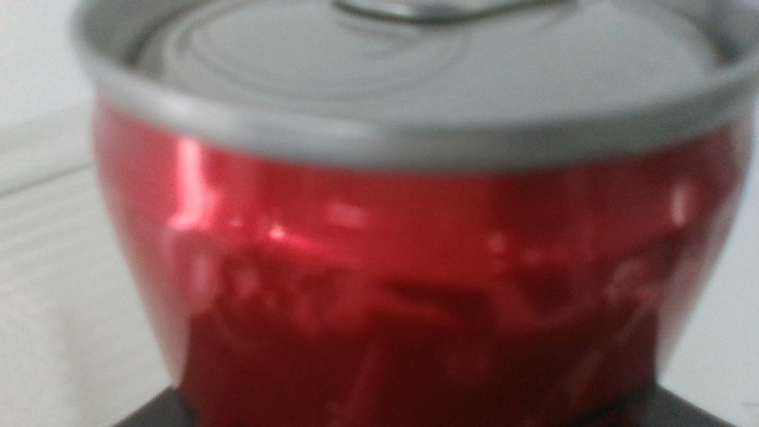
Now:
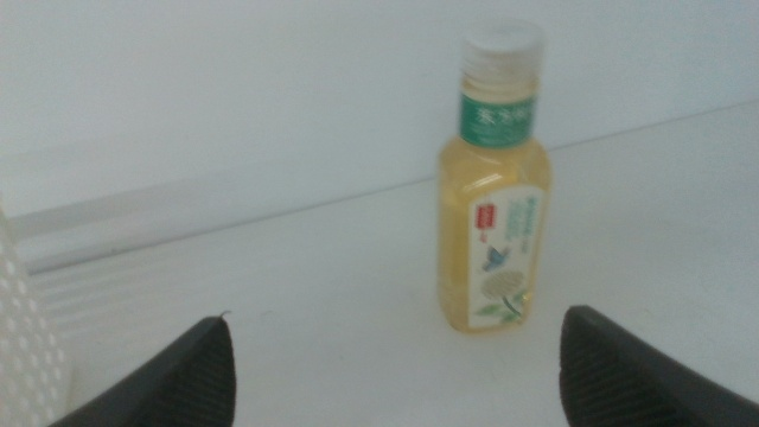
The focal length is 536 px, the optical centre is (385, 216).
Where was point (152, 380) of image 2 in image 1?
on the gripper
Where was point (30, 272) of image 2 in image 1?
out of view
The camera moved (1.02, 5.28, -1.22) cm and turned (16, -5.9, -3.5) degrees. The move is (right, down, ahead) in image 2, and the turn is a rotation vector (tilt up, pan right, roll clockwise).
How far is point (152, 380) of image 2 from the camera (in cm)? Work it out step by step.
In image 1: it moves with the camera, so can't triangulate
Estimated depth ≈ 8.7 cm
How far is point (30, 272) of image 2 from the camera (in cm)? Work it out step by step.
In image 1: out of view, so can't triangulate
Estimated depth ≈ 47.4 cm
